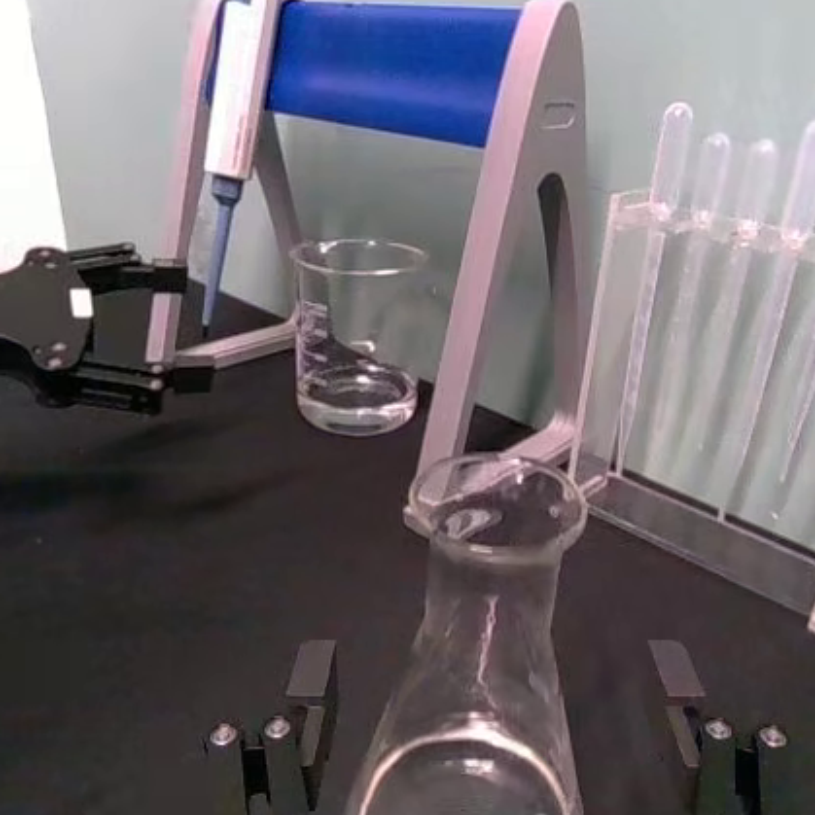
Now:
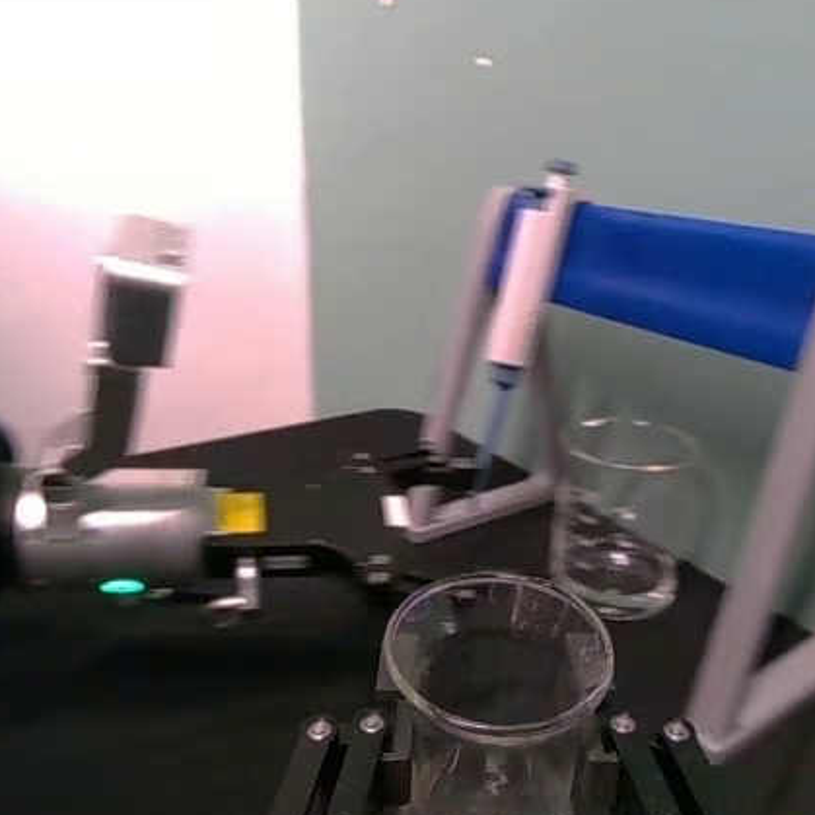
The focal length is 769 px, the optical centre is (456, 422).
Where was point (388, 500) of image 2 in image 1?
[74, 294]
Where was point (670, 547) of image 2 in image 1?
[409, 367]
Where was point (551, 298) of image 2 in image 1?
[264, 100]
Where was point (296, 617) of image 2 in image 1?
[13, 457]
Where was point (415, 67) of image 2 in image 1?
out of view
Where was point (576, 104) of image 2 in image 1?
out of view
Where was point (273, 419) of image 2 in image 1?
hidden
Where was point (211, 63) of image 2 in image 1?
out of view
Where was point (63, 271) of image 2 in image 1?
out of view
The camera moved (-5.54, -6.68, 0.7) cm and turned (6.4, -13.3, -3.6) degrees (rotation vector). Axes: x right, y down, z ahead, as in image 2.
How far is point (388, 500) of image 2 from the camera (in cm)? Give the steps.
In image 1: (74, 294)
Lens distortion: small
Corrected for the turn = (74, 294) rotated by (-6.4, 13.3, 3.6) degrees = (285, 372)
Shift in y = 372 - 500 = -128 px
Pixels from centre = 372 - 422 = -50 px
Depth = (focal length * move down - pixels from centre * move ahead) / shift = (769 * (-6.68) - (-50) * 0.7) / (-128) = (-5136.92 - (-35)) / (-128) = -5101.92 / (-128) = 39.9 cm
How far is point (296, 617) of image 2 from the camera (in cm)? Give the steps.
In image 1: (13, 457)
Lens distortion: small
Corrected for the turn = (13, 457) rotated by (-6.4, 13.3, 3.6) degrees = (220, 516)
Shift in y = 516 - 617 = -101 px
Pixels from centre = 516 - 422 = 94 px
Depth = (focal length * move down - pixels from centre * move ahead) / shift = (769 * (-6.68) - 94 * 0.7) / (-101) = (-5136.92 - 65.8) / (-101) = -5202.72 / (-101) = 51.5 cm
